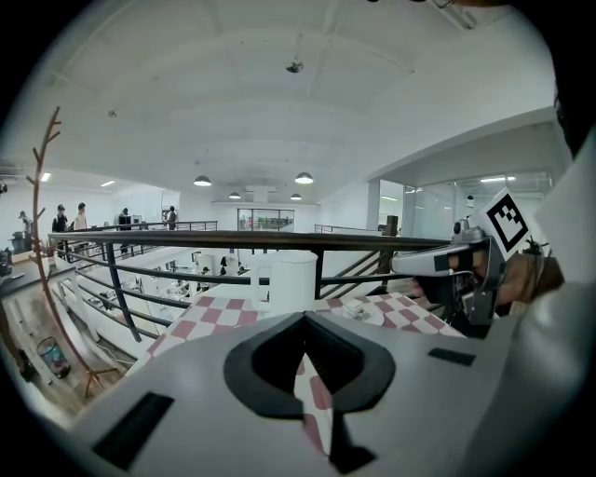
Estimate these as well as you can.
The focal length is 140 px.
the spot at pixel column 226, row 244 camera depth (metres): 0.576
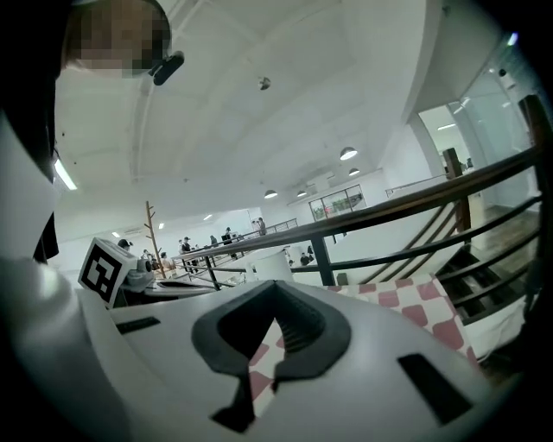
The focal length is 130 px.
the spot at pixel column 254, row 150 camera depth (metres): 3.739
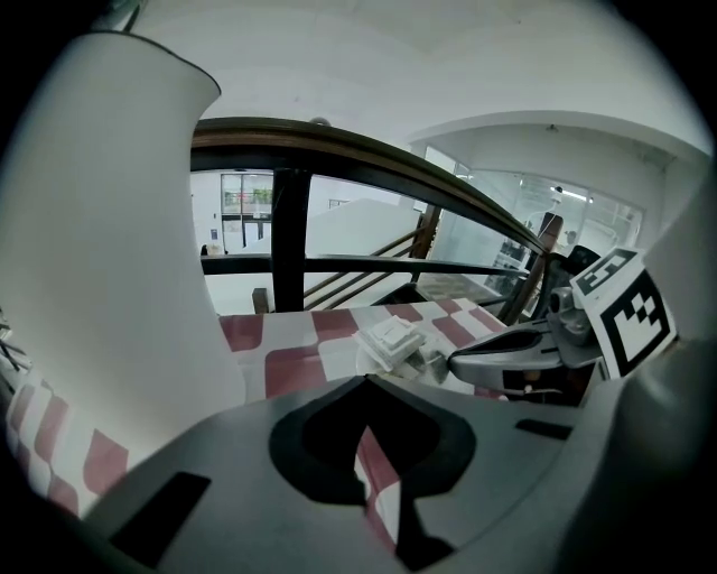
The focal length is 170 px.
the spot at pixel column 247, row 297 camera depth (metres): 1.689
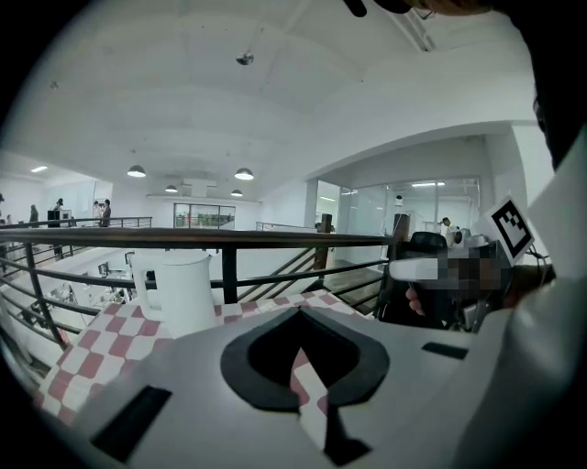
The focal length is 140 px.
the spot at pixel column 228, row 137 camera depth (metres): 2.997
